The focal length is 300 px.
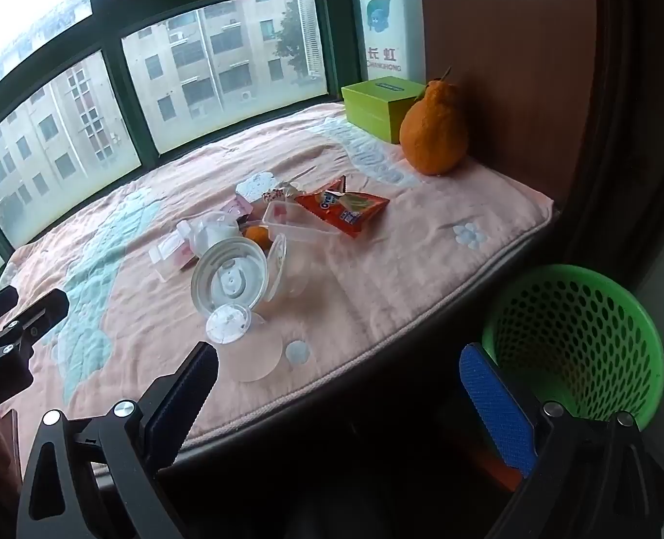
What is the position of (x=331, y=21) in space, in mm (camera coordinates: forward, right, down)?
(649, -8, -721)

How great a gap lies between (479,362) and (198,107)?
0.874m

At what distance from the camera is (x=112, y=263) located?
0.409 metres

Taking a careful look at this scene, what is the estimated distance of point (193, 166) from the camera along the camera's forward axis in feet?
2.054

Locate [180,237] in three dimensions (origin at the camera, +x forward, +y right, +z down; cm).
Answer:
(36.3, -20.2, -4.2)

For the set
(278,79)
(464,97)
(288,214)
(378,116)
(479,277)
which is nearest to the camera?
(479,277)

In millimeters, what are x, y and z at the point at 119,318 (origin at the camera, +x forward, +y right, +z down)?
(322, -282, 68)

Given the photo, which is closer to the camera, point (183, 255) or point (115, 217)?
point (183, 255)

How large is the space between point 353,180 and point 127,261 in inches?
15.48

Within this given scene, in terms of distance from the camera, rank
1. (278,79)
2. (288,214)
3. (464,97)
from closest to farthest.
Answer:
(288,214), (464,97), (278,79)

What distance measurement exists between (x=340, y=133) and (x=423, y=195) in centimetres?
31.0

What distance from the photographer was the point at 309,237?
334 millimetres

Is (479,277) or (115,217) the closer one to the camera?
(479,277)

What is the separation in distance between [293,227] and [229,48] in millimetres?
674

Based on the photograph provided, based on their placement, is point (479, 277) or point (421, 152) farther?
point (421, 152)

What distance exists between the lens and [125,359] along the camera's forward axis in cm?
27.4

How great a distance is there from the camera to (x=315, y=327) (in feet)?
0.904

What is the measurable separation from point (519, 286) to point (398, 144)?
34.4cm

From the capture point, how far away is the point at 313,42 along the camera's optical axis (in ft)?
2.344

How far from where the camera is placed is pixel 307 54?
2.411 ft

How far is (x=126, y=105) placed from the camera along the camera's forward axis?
0.539 meters

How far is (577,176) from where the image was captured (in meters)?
0.288

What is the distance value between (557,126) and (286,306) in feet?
1.341
